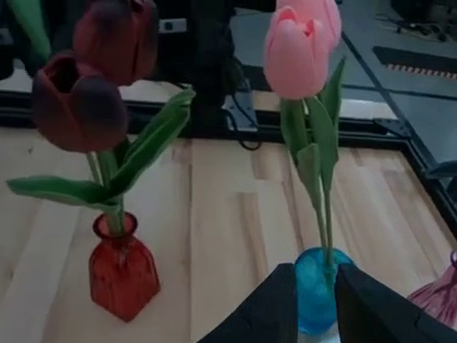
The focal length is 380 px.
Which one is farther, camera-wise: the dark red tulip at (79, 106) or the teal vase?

teal vase

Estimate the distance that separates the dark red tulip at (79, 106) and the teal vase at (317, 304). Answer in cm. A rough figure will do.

28

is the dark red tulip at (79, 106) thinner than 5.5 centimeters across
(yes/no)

Yes

